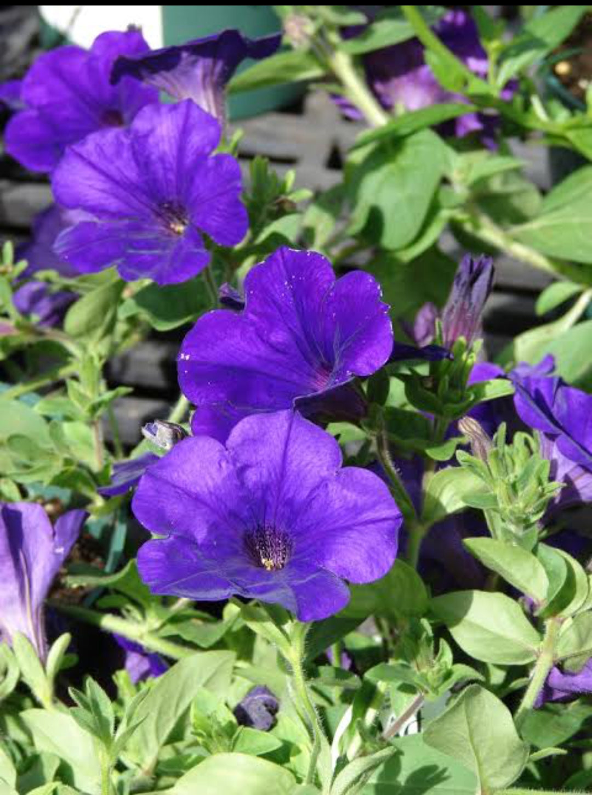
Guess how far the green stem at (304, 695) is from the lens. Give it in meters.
0.496 meters.
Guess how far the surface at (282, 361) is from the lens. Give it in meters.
0.518 meters.
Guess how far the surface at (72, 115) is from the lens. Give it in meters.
0.686 meters.
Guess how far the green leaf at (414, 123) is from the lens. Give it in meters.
0.731 meters.
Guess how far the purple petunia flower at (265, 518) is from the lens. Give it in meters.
0.501 meters.
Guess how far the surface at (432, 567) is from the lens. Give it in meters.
0.588 meters.
